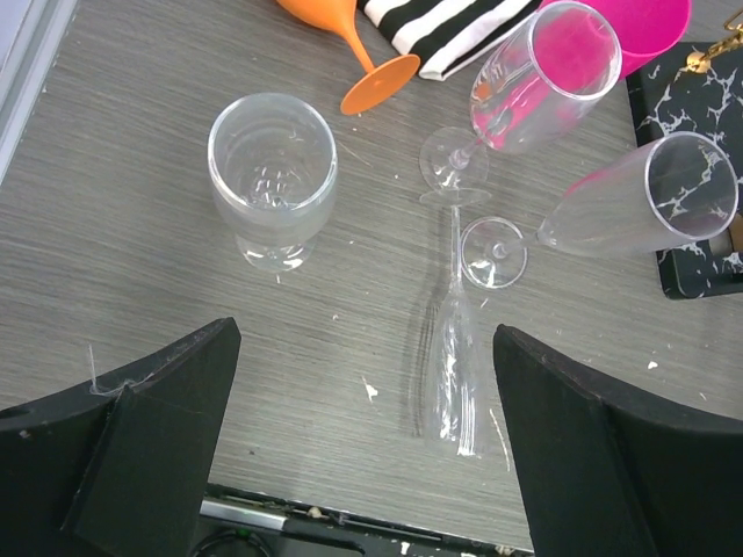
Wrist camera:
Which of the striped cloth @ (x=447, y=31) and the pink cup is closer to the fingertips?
pink cup
